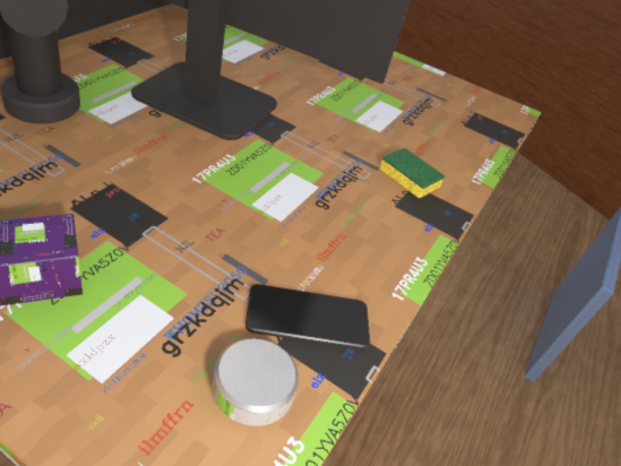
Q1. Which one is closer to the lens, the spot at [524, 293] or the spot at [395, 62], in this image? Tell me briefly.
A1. the spot at [395, 62]

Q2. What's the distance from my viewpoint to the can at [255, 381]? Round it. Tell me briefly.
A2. 53 cm.

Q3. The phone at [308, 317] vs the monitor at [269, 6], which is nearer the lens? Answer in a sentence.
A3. The closer one is the phone.

